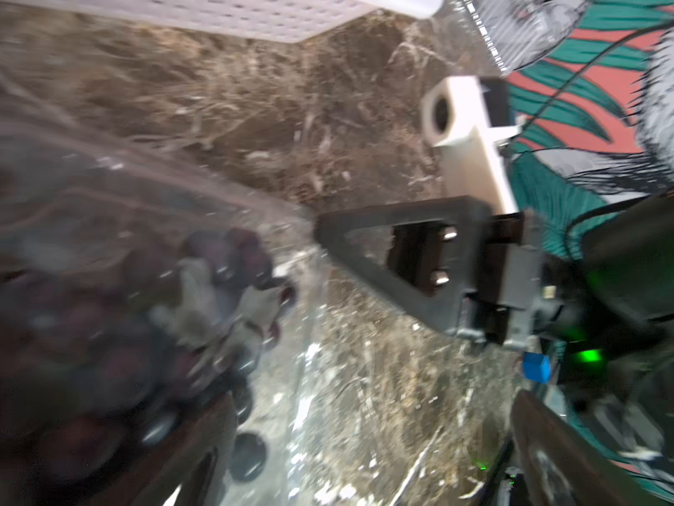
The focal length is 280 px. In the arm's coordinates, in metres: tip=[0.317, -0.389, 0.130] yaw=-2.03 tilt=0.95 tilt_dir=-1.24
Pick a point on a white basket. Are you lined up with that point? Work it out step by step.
White basket: pixel (271, 20)
Going straight down, the gripper lands at: (242, 354)
Gap right in the image ≈ -0.011 m (measured in the arm's xy plane; from this camera angle, the point appears right of the landing spot)
Gap up in the image ≈ 0.178 m
Image right, in the arm's axes = (cos(yaw), sin(yaw)) = (cos(-2.03), sin(-2.03)) = (-0.443, -0.896)
Image up, in the arm's axes = (-sin(yaw), cos(yaw)) = (0.896, -0.443)
Move = gap right * image right + gap up * image up = -0.011 * (-0.443, -0.896) + 0.178 * (0.896, -0.443) = (0.164, -0.069) m
New position = tip + move = (0.317, -0.389) + (0.164, -0.069) = (0.481, -0.458) m
Distance to move = sqrt(0.164^2 + (-0.069)^2) = 0.178 m
Lined up (within 0.02 m)? 0.178 >= 0.02, so no
